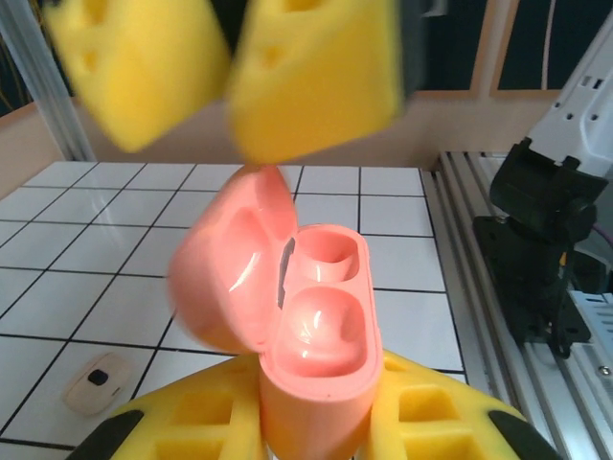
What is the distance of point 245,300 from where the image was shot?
61 mm

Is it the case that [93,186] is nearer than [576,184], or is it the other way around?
[576,184]

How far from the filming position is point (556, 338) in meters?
0.36

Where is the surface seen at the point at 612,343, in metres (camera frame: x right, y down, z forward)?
(0.296, 0.107, 0.360)

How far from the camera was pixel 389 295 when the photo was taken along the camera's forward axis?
0.42 m

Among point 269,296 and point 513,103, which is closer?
point 269,296

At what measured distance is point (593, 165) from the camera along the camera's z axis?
1.042 feet

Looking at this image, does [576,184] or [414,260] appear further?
[414,260]

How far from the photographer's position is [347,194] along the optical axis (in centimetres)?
59.7

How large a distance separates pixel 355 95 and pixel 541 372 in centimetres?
37.1

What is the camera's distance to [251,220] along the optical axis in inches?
2.90

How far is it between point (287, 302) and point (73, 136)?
0.85 m

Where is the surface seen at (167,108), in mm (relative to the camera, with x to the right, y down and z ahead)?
(-37, -33, 101)

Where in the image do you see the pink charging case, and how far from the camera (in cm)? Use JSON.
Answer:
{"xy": [321, 327], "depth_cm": 7.3}

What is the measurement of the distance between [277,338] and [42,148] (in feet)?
2.75

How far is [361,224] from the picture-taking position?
531 millimetres

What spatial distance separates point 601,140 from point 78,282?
56.7 cm

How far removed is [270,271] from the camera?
73mm
